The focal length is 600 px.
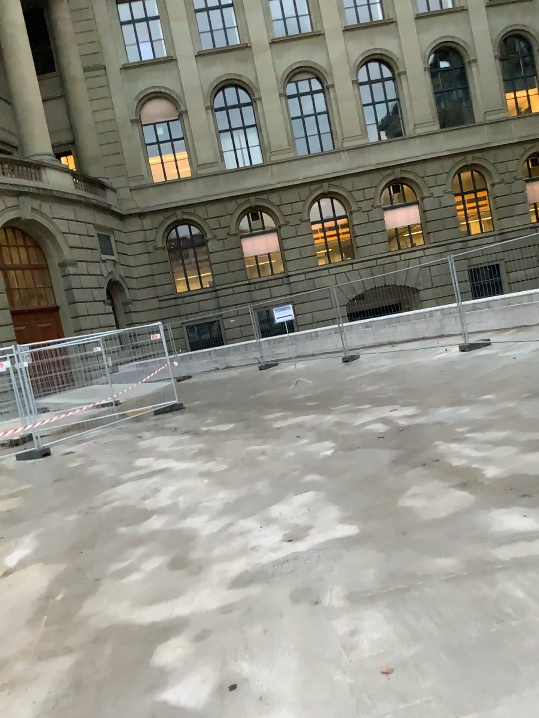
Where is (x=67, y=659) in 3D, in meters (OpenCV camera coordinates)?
(-0.98, 1.51, 2.92)

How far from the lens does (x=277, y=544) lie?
3.86m

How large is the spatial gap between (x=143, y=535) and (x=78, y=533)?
746 mm

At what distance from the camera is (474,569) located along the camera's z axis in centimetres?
295

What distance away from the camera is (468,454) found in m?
4.97

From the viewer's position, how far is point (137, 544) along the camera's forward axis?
4402 millimetres

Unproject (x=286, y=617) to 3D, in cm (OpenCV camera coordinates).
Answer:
(9, 127, 285)

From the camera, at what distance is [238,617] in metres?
2.95

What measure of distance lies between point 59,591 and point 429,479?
8.95 ft

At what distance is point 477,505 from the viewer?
12.5 feet

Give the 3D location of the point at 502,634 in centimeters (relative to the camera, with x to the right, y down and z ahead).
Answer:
(94, 113, 238)

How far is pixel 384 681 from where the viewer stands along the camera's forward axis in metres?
2.21

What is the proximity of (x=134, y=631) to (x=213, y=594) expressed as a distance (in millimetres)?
454

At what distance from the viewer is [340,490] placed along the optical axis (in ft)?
15.6

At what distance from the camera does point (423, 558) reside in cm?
320
